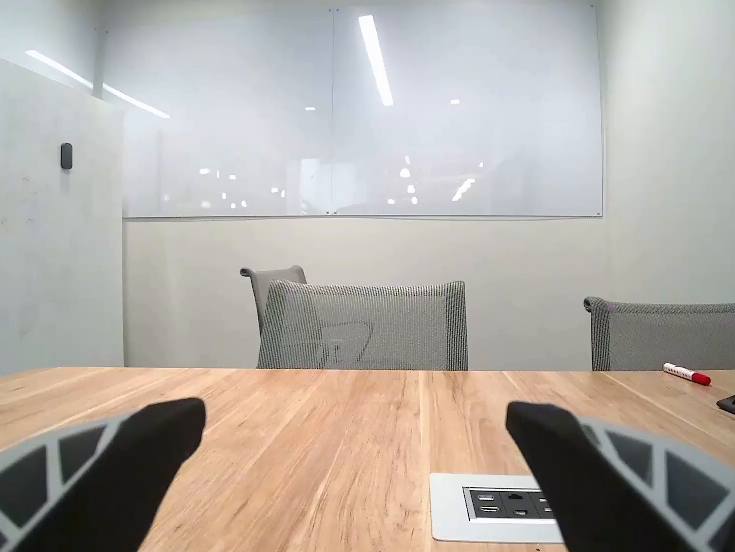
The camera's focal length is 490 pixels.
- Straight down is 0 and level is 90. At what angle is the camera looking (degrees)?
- 89 degrees
